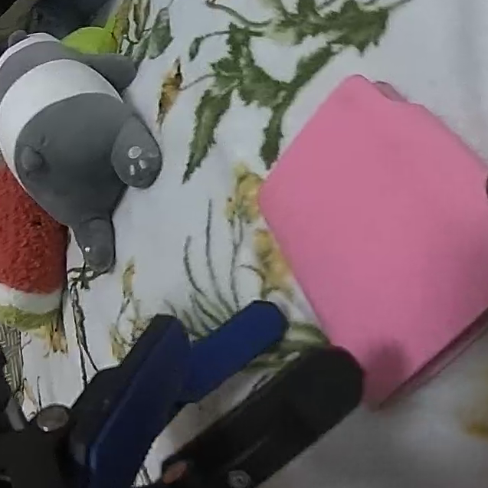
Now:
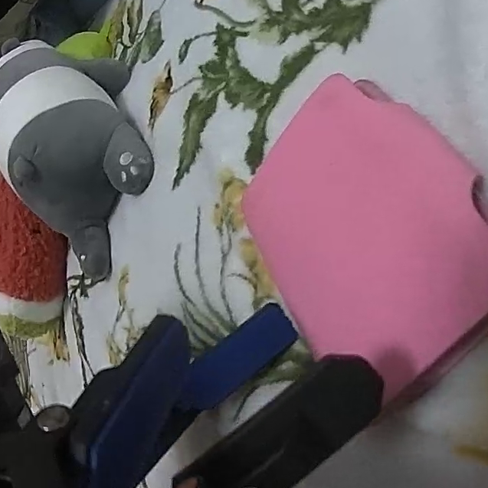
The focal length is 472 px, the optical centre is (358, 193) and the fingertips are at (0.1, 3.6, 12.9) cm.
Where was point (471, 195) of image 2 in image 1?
[485, 190]
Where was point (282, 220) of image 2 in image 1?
[299, 213]
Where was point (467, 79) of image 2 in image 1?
[481, 84]
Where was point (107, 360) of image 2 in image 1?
[110, 353]
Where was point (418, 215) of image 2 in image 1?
[433, 210]
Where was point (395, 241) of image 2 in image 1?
[412, 232]
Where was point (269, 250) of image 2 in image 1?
[286, 240]
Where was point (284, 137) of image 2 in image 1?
[301, 134]
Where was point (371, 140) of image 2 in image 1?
[389, 138]
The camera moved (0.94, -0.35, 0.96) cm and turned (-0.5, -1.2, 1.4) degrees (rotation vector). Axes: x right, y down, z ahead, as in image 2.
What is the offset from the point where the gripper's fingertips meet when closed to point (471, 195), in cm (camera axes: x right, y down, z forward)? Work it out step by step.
Same point in image 1: (485, 190)
Lens distortion: small
Without the rotation = (485, 190) rotated by (0.5, 1.2, -1.4) degrees = (496, 183)
Parallax in x = 496 - 471 = 25 px
Pixels from centre = 496 - 358 = 138 px
Depth = (focal length × move right - pixels from centre × move ahead) / parallax = (472 × 0.94 - 138 × 0.96) / 25 = (443.68 - 132.48) / 25 = 311.2 / 25 = 12.4 cm
Right of the camera = (x - centre x) × depth / focal length = (471 - 358) × 12.4 / 472 = 3.0 cm
Down from the camera = (y - centre y) × depth / focal length = (195 - 193) × 12.4 / 472 = 0.1 cm
From the fingertips = (right, down, depth) - fingertips = (3.0, 0.1, 12.4) - (0.1, 3.6, 12.9) = (2.9, -3.5, -0.5) cm
Would closing now pinch that exact spot? no
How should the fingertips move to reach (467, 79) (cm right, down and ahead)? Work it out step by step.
Same point in image 1: (481, 84)
Lens distortion: small
Without the rotation = (481, 84) rotated by (0.5, 1.2, -1.4) degrees = (489, 76)
Parallax in x = 489 - 467 = 22 px
Pixels from centre = 489 - 358 = 131 px
Depth = (focal length × move right - pixels from centre × move ahead) / parallax = (472 × 0.94 - 131 × 0.96) / 22 = (443.68 - 125.76) / 22 = 317.92 / 22 = 14.5 cm
Right of the camera ≈ 3.5 cm
Down from the camera ≈ -3.6 cm
From the fingertips = (right, down, depth) - fingertips = (3.5, -3.6, 14.5) - (0.1, 3.6, 12.9) = (3.4, -7.2, 1.6) cm
Would closing now pinch that exact spot? no
